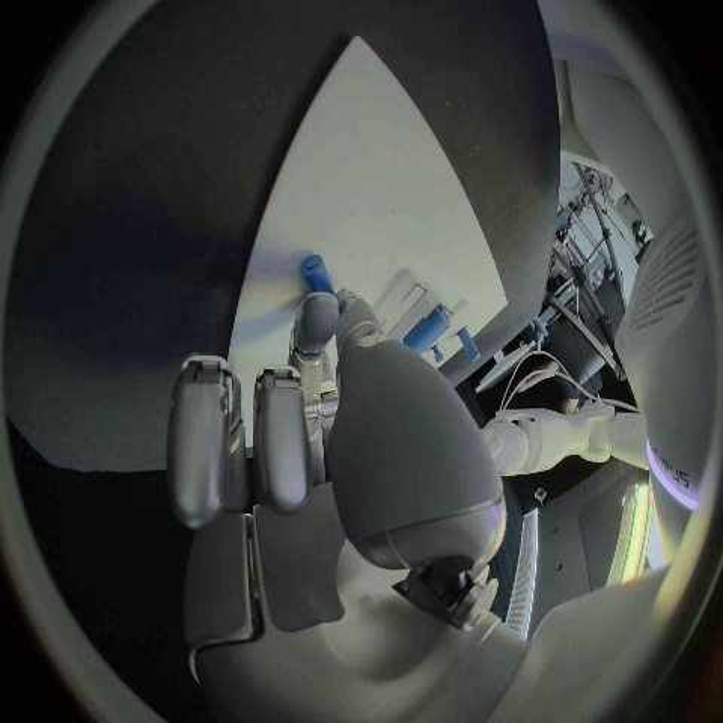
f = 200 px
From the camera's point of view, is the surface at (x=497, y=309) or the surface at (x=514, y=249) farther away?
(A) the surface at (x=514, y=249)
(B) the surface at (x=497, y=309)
(B) the surface at (x=497, y=309)
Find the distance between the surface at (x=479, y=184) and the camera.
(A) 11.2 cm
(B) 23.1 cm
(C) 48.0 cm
(A) 11.2 cm
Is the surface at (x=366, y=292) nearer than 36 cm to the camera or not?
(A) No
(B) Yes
(B) Yes
